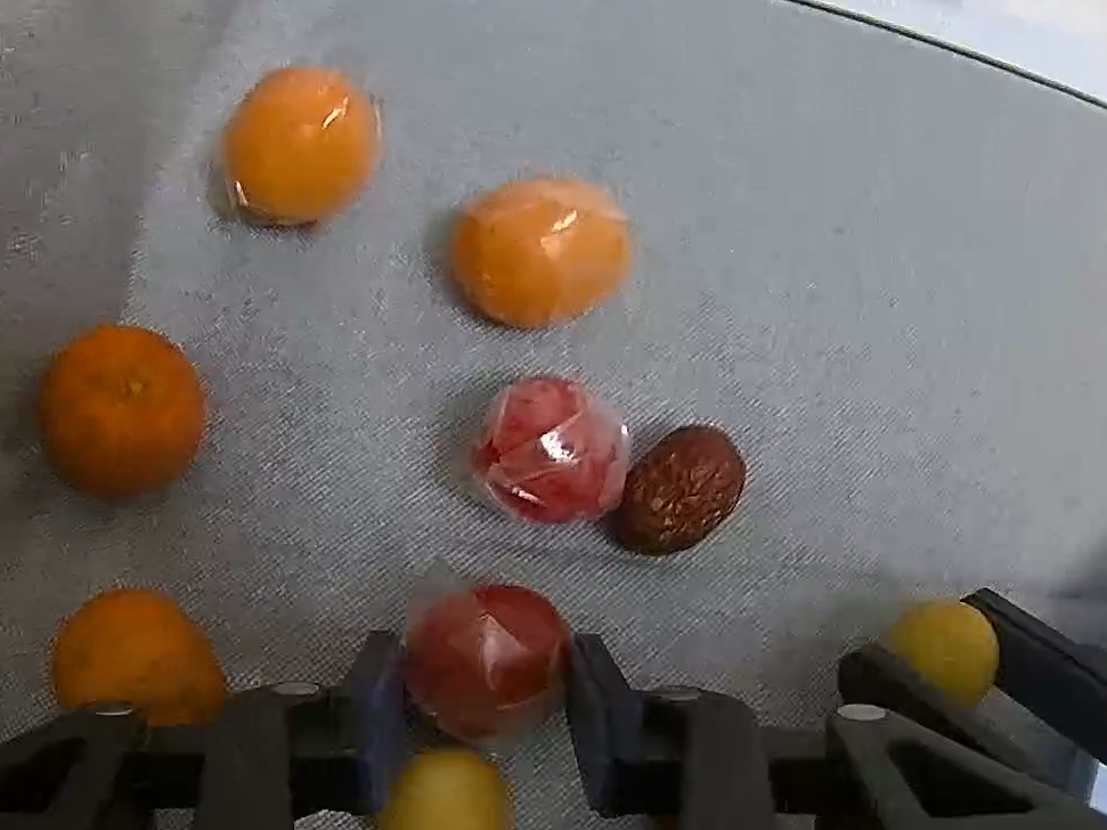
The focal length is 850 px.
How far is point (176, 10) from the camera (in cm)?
19.1
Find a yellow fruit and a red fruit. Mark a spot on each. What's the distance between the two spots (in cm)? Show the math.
Yellow fruit: at (442, 826), depth ≈ 13.8 cm
Red fruit: at (487, 656), depth ≈ 13.9 cm
Gap in the image plane ≈ 3.2 cm
Depth gap = 13.9 − 13.8 = 0.1 cm
Distance = √(gap in the image plane² + depth gap²) = √(3.2² + 0.1²) = 3.2 cm
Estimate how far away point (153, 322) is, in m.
0.197
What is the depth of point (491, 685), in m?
0.138
